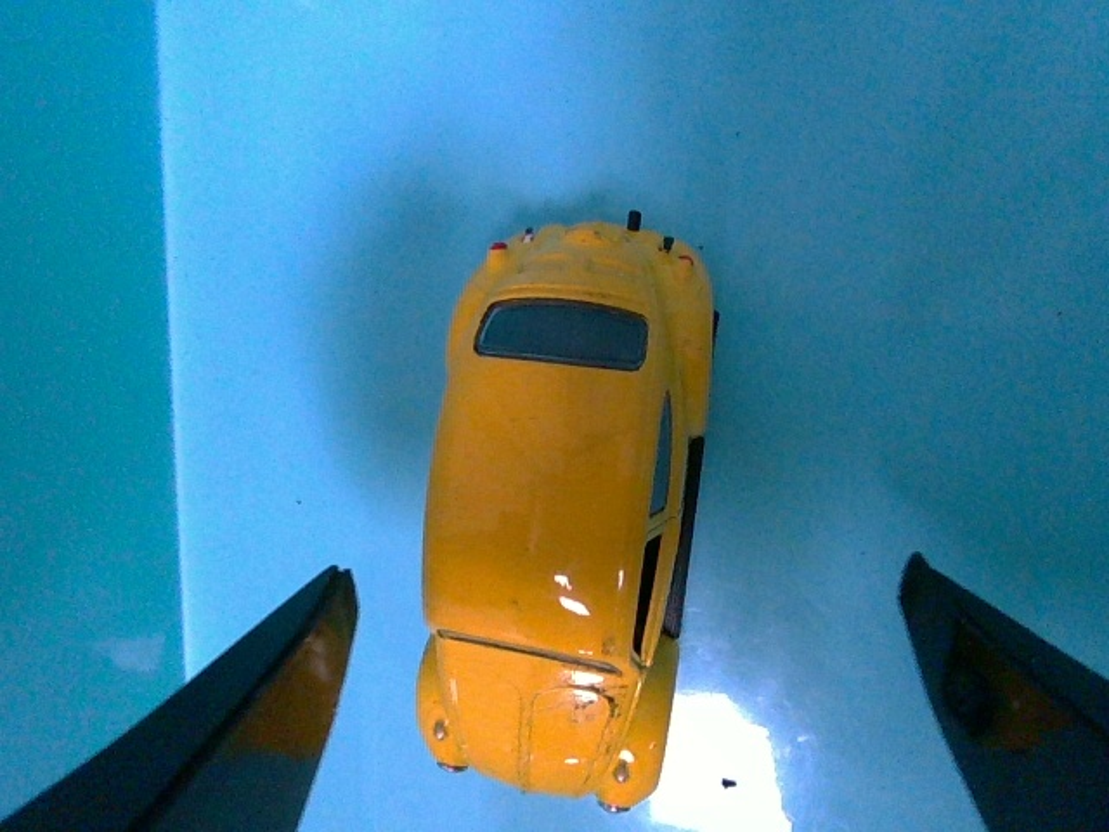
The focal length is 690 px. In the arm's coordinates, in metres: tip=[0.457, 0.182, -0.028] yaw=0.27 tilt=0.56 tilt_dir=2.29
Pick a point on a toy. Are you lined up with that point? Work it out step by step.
Toy: pixel (564, 522)
Where the gripper would land: (614, 571)
Offset right in the image ≈ -0.005 m
Offset up in the image ≈ 0.009 m
Image right, in the arm's axes = (cos(yaw), sin(yaw)) = (cos(0.27), sin(0.27)) = (0.964, 0.267)
Image up, in the arm's axes = (-sin(yaw), cos(yaw)) = (-0.267, 0.964)
Move = offset right × image right + offset up × image up = -0.005 × (0.964, 0.267) + 0.009 × (-0.267, 0.964) = (-0.007, 0.007) m
Target = tip + move = (0.457, 0.182) + (-0.007, 0.007) = (0.450, 0.189) m
Distance to move = √((-0.007)² + 0.007²) = 0.010 m
Lined up (within 0.02 m)? 0.010 < 0.02, so yes
